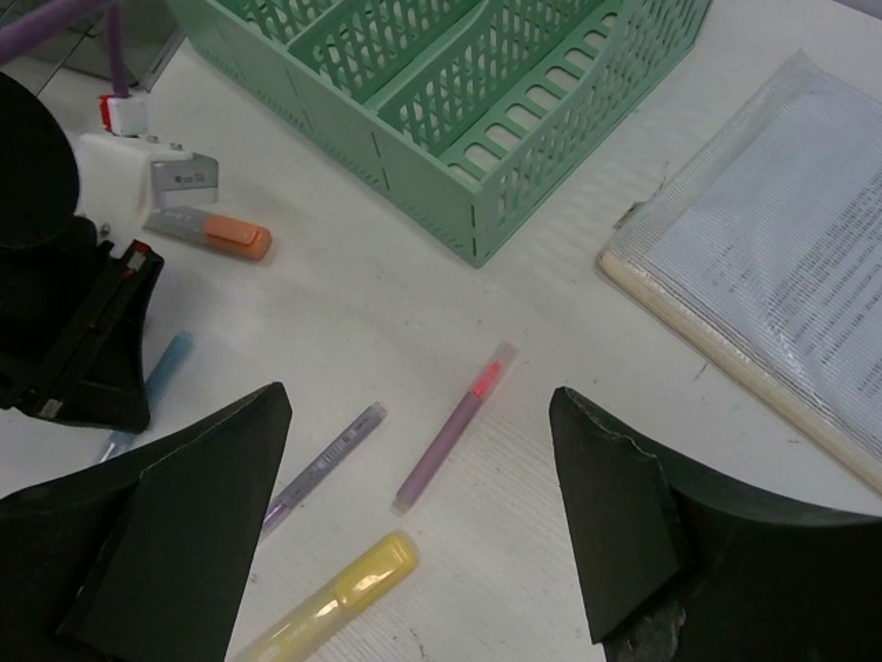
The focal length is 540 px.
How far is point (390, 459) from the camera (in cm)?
32.9
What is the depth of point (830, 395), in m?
0.317
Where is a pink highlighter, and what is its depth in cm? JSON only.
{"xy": [438, 448], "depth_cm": 32.7}
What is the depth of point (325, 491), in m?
0.326
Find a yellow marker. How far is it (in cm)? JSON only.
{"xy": [292, 640], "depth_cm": 28.9}
